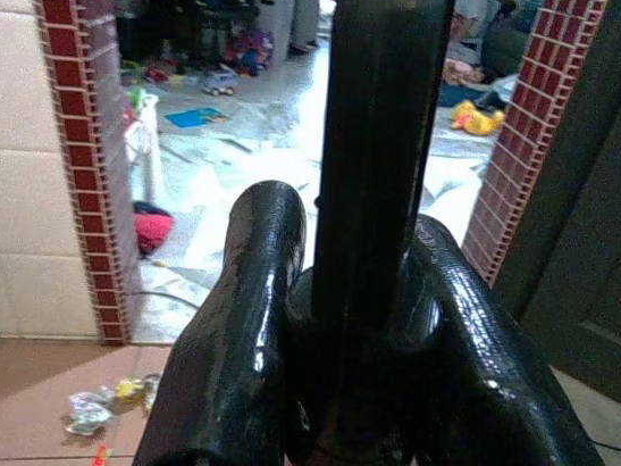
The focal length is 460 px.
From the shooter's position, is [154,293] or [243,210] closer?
[243,210]

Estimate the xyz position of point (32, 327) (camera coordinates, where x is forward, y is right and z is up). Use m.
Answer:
(1.038, -0.621, -0.212)

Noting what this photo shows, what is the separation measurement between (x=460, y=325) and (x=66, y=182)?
0.91 meters

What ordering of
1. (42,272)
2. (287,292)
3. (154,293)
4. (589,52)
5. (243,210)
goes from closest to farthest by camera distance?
(287,292) → (243,210) → (589,52) → (42,272) → (154,293)

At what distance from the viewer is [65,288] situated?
0.98 metres

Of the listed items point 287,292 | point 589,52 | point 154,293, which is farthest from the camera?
point 154,293

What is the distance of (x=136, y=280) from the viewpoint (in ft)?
3.67

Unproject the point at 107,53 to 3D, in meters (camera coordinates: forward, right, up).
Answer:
(0.804, -0.357, 0.315)

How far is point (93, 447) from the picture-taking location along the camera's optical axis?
0.87 meters

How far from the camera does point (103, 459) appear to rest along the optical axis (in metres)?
0.85

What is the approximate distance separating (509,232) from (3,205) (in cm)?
102.4

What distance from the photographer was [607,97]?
827mm

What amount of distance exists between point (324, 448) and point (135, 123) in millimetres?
1246

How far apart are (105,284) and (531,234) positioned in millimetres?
915

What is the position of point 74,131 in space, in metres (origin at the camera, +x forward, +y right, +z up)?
(0.786, -0.403, 0.174)

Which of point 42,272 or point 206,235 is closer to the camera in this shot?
point 42,272

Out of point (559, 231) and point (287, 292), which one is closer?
point (287, 292)

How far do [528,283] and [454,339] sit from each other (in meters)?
1.14

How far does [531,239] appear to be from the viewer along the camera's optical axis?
1.01m

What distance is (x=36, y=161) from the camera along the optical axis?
0.82 meters

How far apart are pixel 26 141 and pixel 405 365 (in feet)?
2.97

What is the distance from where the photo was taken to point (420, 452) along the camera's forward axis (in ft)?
0.23

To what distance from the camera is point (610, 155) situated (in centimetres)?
87.8
